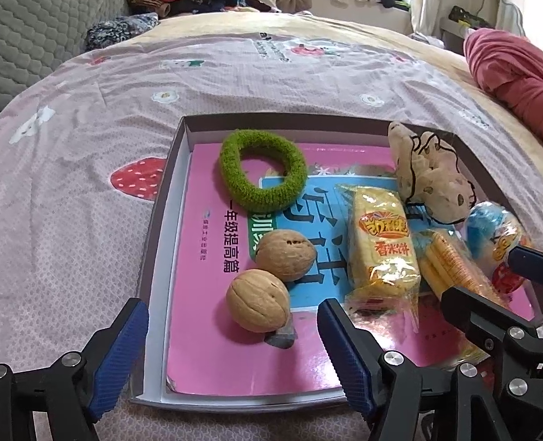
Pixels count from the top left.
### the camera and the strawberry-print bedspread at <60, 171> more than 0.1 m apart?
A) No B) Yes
B)

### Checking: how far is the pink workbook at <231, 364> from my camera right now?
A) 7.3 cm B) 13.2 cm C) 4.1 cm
B)

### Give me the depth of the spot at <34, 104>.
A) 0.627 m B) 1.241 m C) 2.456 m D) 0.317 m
D)

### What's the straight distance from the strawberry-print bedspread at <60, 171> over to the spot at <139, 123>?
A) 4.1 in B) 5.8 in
A)

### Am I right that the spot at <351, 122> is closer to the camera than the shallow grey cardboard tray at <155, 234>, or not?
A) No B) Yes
A)

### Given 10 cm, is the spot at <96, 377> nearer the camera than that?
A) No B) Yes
B)

